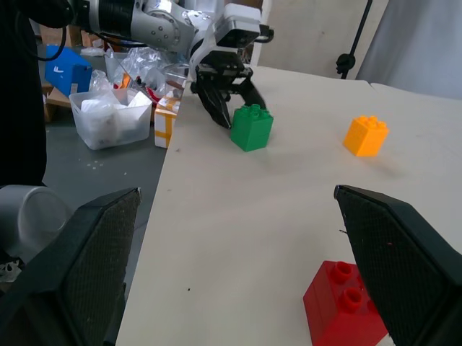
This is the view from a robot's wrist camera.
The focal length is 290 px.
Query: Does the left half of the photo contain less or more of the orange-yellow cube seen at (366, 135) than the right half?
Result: less
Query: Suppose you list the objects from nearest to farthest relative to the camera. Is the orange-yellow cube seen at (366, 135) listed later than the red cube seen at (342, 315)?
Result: yes
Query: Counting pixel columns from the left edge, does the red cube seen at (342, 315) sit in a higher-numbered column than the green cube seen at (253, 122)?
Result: yes
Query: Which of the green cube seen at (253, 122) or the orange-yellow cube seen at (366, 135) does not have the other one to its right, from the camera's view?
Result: the orange-yellow cube
